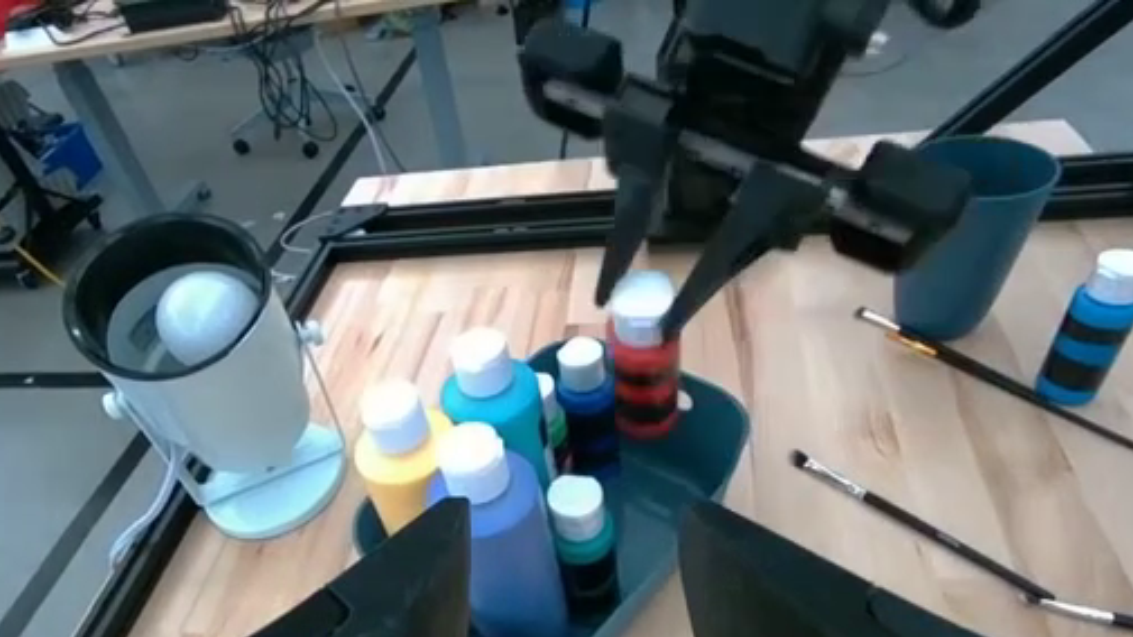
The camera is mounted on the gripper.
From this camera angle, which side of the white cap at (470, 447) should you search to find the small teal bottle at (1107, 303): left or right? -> right
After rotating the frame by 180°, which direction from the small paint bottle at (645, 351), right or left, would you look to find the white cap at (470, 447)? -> right
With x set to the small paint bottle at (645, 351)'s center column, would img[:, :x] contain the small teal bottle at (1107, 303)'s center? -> no
